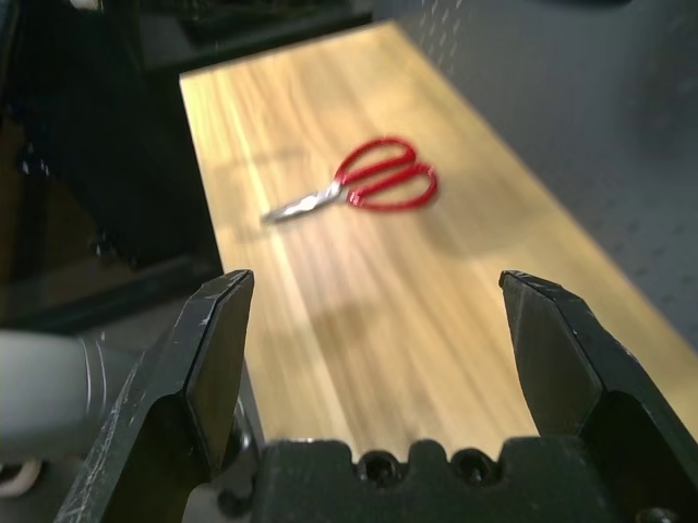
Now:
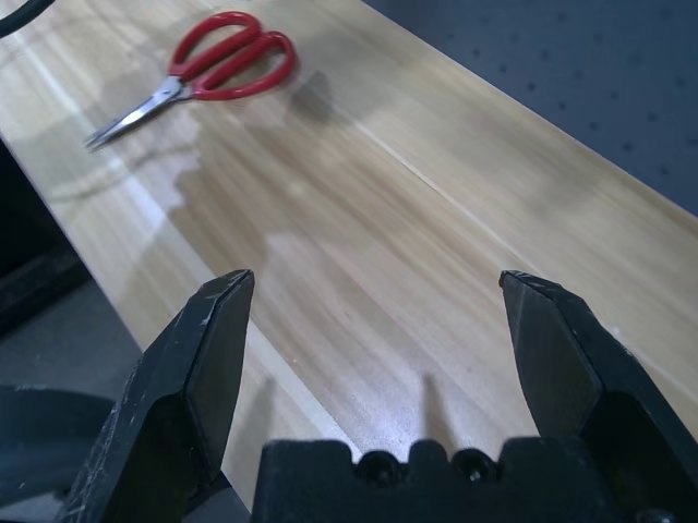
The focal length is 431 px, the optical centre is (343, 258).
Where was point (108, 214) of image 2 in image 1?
[260, 281]
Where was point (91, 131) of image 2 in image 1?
[267, 212]
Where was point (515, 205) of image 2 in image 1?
hidden
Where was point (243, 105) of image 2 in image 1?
[385, 219]
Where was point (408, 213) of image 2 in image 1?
[493, 355]
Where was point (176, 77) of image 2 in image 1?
[338, 183]
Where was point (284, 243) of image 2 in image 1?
[383, 348]
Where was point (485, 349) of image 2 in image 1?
hidden
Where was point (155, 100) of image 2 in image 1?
[318, 198]
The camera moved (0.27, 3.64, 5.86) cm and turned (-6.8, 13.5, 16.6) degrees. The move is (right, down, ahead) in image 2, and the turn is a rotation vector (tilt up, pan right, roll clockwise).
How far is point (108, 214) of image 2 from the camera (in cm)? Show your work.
In image 1: (260, 281)
Lens distortion: small
Without the rotation = (260, 281) rotated by (6.8, -13.5, -16.6) degrees = (153, 270)
Shift in y = 270 - 214 = 56 px
Pixels from centre = 270 - 258 = 12 px
Depth = (focal length * move down - pixels from centre * move ahead) / shift = (431 * 3.64 - 12 * 5.86) / 56 = (1568.84 - 70.32) / 56 = 1498.52 / 56 = 26.8 cm
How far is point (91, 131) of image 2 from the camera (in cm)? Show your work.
In image 1: (267, 212)
Lens distortion: small
Without the rotation = (267, 212) rotated by (6.8, -13.5, -16.6) degrees = (135, 196)
Shift in y = 196 - 131 = 65 px
Pixels from centre = 196 - 258 = -62 px
Depth = (focal length * move down - pixels from centre * move ahead) / shift = (431 * 3.64 - (-62) * 5.86) / 65 = (1568.84 - (-363.32)) / 65 = 1932.16 / 65 = 29.7 cm
